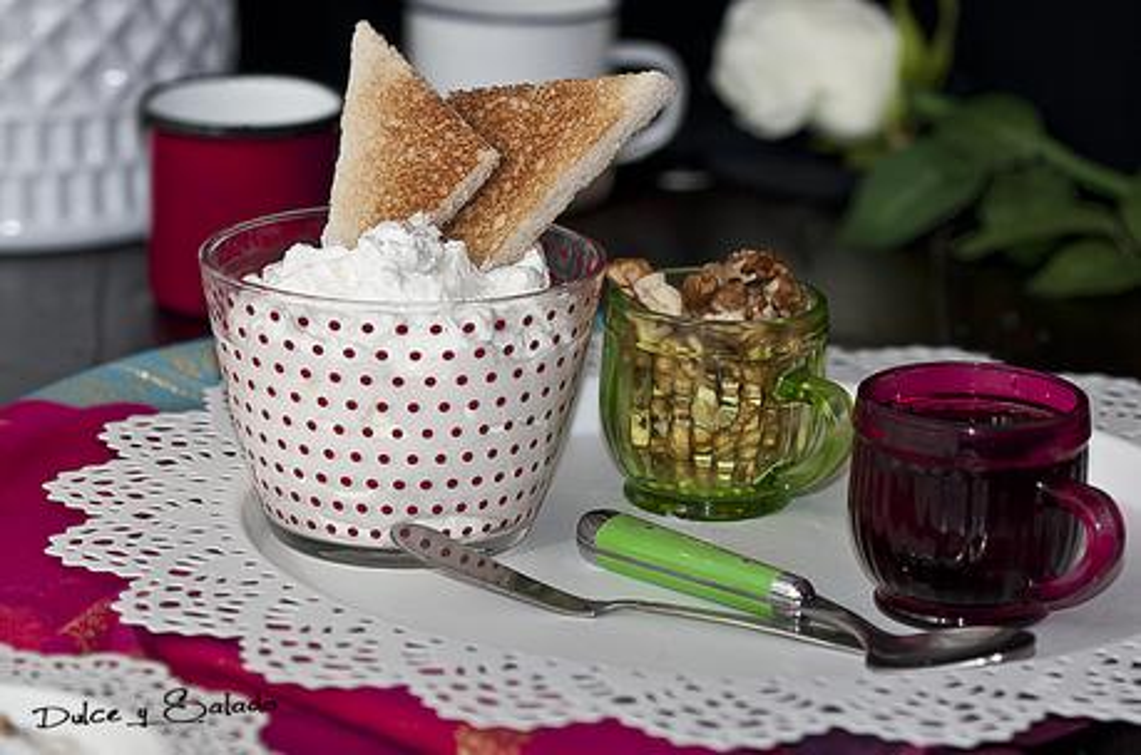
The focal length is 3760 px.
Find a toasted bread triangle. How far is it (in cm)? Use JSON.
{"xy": [545, 152], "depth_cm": 117.7}
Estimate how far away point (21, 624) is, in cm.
110.2
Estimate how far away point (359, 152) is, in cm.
118.8
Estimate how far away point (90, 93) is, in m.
1.583
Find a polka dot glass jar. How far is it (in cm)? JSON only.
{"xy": [396, 398], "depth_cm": 113.3}
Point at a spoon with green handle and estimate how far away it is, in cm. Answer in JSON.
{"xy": [776, 594], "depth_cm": 111.8}
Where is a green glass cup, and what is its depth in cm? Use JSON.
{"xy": [719, 408], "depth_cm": 120.0}
